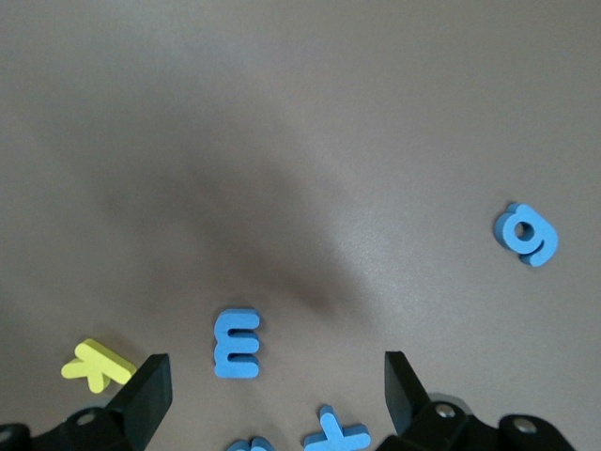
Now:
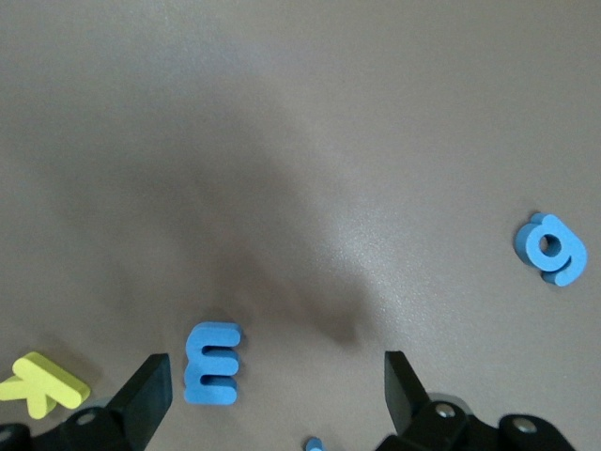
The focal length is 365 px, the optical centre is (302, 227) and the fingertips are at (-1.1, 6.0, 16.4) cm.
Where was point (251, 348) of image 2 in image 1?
[269, 330]
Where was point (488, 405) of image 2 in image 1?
[477, 372]
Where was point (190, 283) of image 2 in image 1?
[213, 273]
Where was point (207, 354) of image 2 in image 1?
[232, 336]
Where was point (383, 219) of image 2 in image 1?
[377, 215]
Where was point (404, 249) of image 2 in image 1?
[396, 240]
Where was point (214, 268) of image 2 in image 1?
[234, 262]
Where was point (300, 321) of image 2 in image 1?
[309, 307]
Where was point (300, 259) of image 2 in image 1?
[307, 253]
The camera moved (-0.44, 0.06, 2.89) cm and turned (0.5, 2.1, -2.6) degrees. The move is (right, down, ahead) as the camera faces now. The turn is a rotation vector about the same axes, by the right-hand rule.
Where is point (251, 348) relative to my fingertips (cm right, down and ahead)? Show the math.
In image 1: (269, 330)
Lens distortion: small
Corrected for the turn = (269, 330) rotated by (-0.5, -2.1, 2.6) degrees = (251, 332)
Disparity in y = 332 − 348 = -16 px
Pixels from centre = 332 − 227 = 105 px
Depth = (focal length × move down − pixels from centre × move ahead) / disparity = (365 × 0.06 − 105 × 2.89) / (-16) = (21.9 − 303.45) / (-16) = -281.55 / (-16) = 17.6 cm
Right of the camera = (x − centre x) × depth / focal length = (251 − 302) × 17.6 / 365 = -2.5 cm
Down from the camera = (y − centre y) × depth / focal length = (348 − 227) × 17.6 / 365 = 5.8 cm
Offset = (right, down, depth) − fingertips = (-2.5, 5.8, 17.6) − (-1.1, 6.0, 16.4) = (-1.4, -0.2, 1.2) cm
Between the fingers? maybe
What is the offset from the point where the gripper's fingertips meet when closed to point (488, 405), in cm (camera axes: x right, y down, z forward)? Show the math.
In image 1: (477, 372)
Lens distortion: small
Corrected for the turn = (477, 372) rotated by (-0.5, -2.1, 2.6) degrees = (455, 381)
Disparity in x = 455 − 488 = -33 px
Pixels from centre = 455 − 302 = 153 px
Depth = (focal length × move right − pixels from centre × move ahead) / disparity = (365 × (-0.44) − 153 × 2.89) / (-33) = (-160.6 − 442.17) / (-33) = -602.77 / (-33) = 18.3 cm
Right of the camera ≈ 9.5 cm
Down from the camera ≈ 9.1 cm
Offset = (right, down, depth) − fingertips = (9.5, 9.1, 18.3) − (-1.1, 6.0, 16.4) = (10.6, 3.1, 1.9) cm
Between the fingers? no
